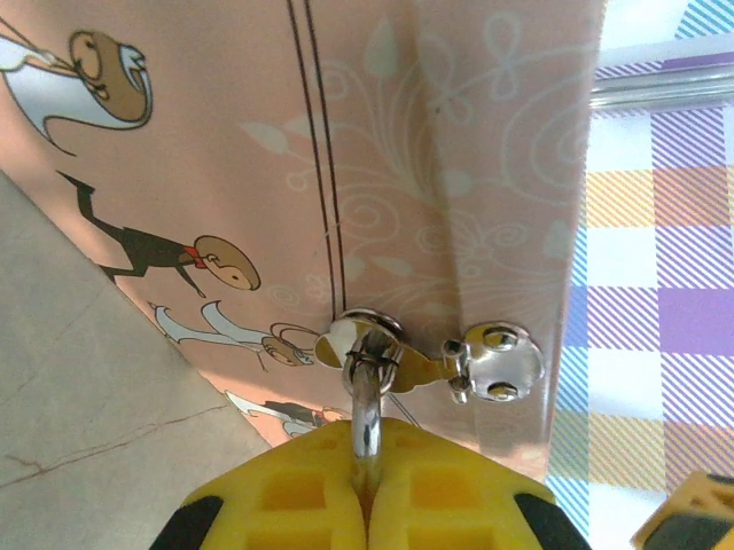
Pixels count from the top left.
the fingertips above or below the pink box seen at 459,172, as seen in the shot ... below
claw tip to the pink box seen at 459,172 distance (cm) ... 6.2
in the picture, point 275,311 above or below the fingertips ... above
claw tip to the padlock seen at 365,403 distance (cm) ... 2.5
